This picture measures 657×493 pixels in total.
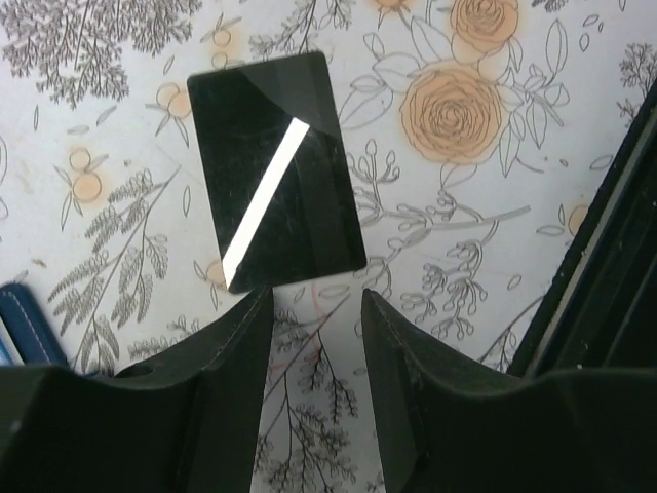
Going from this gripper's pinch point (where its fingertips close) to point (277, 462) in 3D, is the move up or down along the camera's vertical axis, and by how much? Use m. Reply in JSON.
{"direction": "down", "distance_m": 0.063}

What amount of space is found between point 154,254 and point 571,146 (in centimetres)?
16.5

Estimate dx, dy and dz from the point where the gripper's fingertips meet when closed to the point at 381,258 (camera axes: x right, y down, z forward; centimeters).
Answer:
(2.5, -1.5, 0.4)

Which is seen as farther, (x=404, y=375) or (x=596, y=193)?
(x=596, y=193)

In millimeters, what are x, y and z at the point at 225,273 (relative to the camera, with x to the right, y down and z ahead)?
(-36, 9, 152)

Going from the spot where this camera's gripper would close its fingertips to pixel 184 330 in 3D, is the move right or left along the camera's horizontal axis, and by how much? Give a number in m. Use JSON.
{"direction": "left", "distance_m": 0.050}

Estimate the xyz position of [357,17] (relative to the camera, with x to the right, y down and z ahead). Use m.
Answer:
(0.014, -0.089, 0.154)

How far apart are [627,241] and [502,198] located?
0.052 metres

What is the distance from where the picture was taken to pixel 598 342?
152 millimetres

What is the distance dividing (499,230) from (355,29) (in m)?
0.095

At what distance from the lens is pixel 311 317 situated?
0.153m

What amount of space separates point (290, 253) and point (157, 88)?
81mm

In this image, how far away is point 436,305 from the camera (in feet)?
0.502

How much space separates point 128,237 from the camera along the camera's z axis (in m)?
0.152

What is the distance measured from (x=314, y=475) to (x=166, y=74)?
0.163 metres

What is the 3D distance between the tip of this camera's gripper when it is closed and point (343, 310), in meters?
0.012

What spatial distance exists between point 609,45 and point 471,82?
0.184ft

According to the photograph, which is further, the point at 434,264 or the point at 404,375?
the point at 434,264

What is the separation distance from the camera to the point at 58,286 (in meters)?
0.152

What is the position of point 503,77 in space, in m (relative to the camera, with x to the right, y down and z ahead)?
(0.071, -0.067, 0.154)

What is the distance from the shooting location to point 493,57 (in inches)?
6.06

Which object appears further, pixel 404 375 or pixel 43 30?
pixel 43 30

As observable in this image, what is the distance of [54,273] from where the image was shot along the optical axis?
0.498ft

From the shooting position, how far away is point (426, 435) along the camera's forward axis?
0.200ft

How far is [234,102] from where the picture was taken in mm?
153
